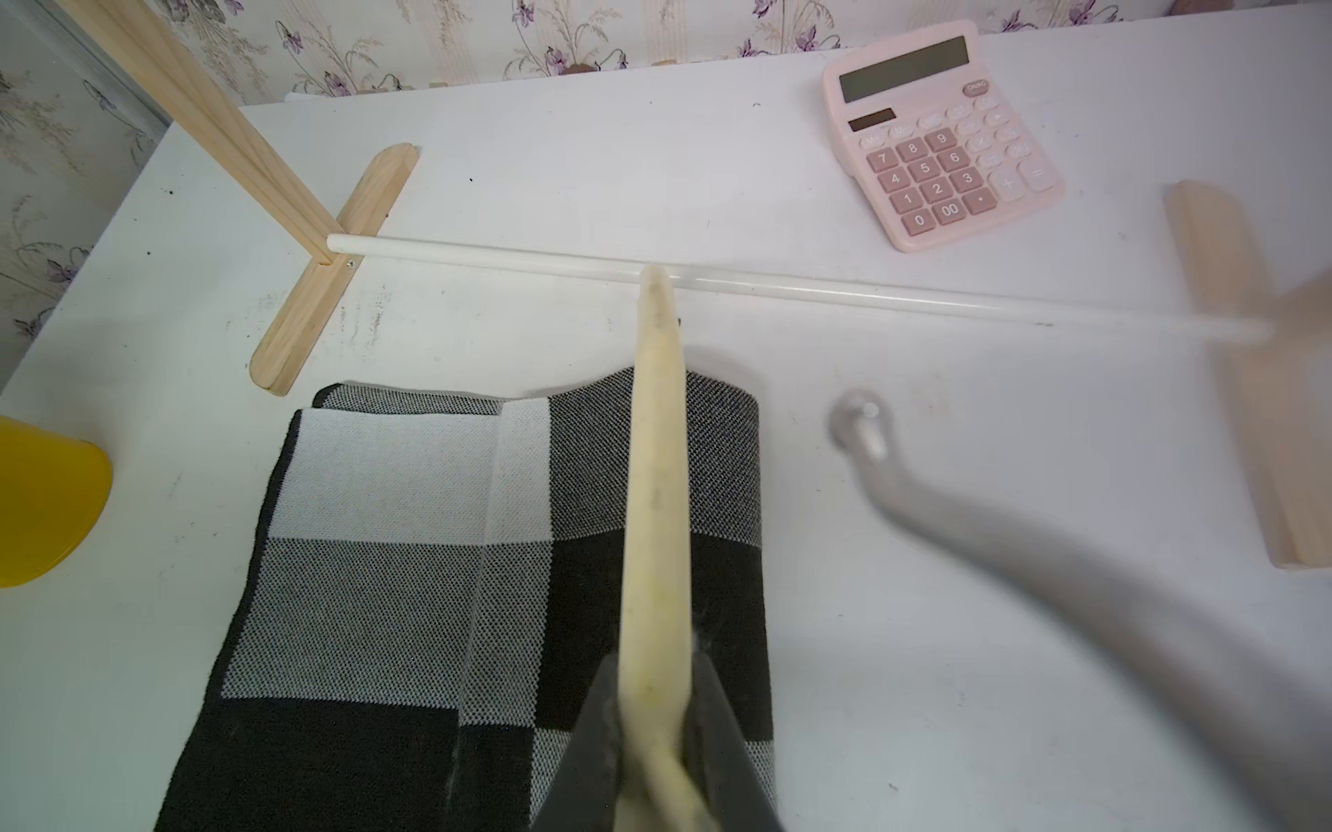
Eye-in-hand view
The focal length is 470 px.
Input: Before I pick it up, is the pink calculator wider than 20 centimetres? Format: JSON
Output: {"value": false}
